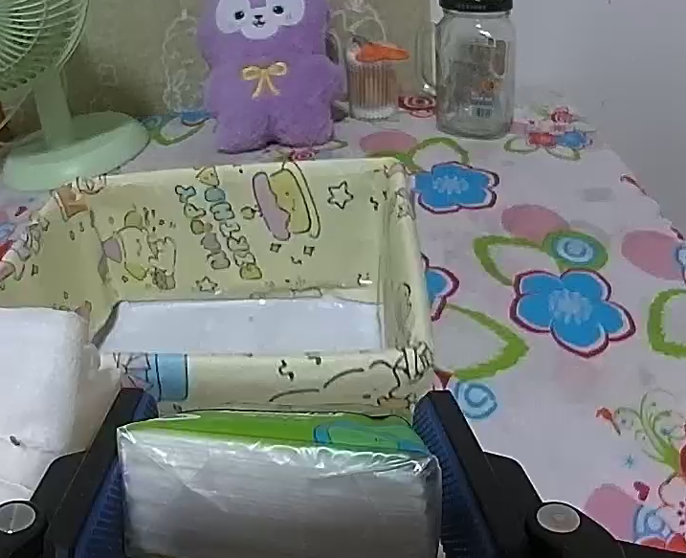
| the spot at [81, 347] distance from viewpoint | 127 millimeters |
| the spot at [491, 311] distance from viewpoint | 357 millimeters |
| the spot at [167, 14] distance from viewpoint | 619 millimeters |
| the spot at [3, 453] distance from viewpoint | 105 millimeters |
